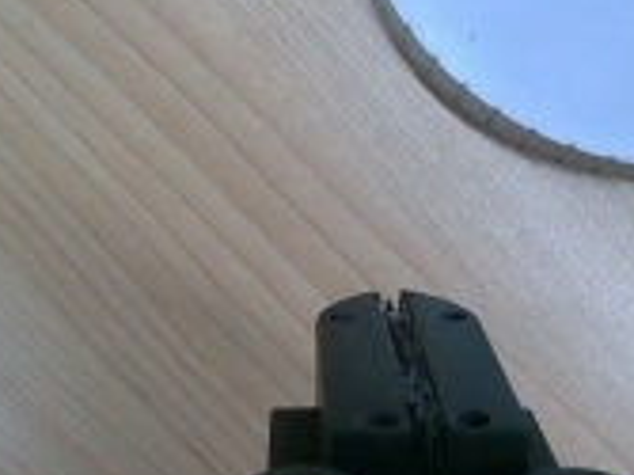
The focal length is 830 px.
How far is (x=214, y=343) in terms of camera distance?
0.220 meters

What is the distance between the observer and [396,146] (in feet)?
0.723

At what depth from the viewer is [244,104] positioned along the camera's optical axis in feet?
0.738

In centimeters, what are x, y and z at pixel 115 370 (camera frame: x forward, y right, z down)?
(22.2, -5.5, 3.6)

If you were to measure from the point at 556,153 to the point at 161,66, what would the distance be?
0.107 m

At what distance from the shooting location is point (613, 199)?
214mm

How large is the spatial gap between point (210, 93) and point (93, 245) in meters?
0.052

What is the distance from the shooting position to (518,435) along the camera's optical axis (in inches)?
3.13

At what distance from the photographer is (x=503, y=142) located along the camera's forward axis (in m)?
0.218

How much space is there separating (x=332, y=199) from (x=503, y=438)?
0.476 feet

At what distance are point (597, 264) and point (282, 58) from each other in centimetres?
9.9

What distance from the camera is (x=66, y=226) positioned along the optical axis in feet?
0.743

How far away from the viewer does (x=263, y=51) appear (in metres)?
0.225

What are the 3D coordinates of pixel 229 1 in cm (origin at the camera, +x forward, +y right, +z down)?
(22.8, -2.3, -6.2)

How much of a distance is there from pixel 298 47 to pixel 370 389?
0.152 meters

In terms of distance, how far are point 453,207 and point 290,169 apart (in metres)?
0.044

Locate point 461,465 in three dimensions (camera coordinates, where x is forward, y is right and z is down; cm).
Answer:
(7.9, 1.4, 2.2)

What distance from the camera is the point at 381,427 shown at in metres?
0.080
